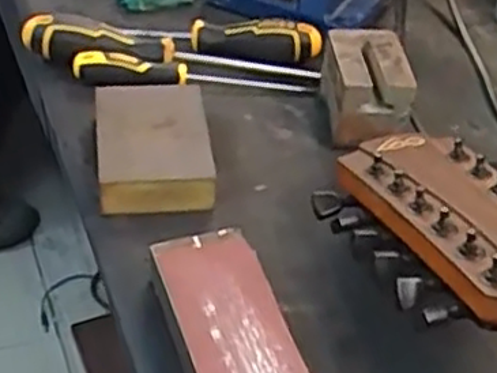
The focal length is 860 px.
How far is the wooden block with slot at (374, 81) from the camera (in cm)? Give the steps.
Edge pixels: (355, 29), (355, 147)
Physical size ≈ 8.2 cm
Apparent size = 147 − 29 = 118 px
Depth = focal length × physical size / apparent size = 860 × 8.2 / 118 = 59.8 cm
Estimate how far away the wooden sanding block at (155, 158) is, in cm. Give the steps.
Edge pixels: (155, 86), (155, 214)
Physical size ≈ 8.2 cm
Apparent size = 214 − 86 = 128 px
Depth = focal length × physical size / apparent size = 860 × 8.2 / 128 = 55.1 cm
